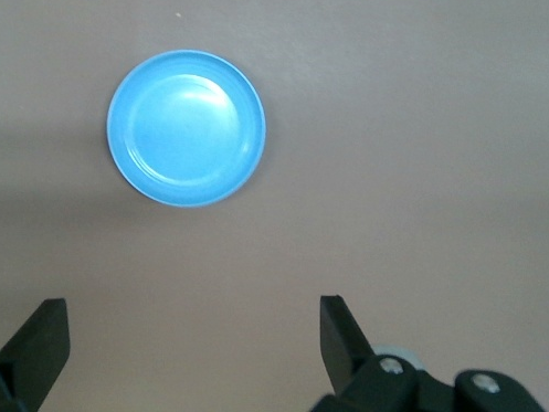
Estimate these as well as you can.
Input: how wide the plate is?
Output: About 19.8 cm.
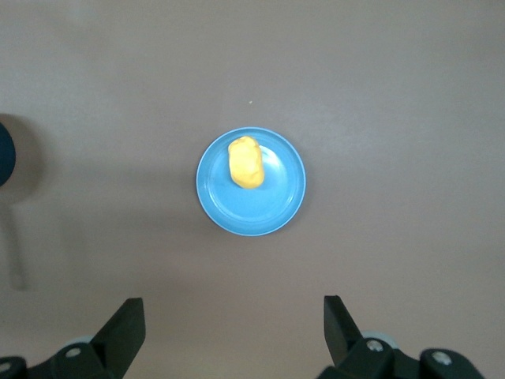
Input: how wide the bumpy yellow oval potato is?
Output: About 5.5 cm.
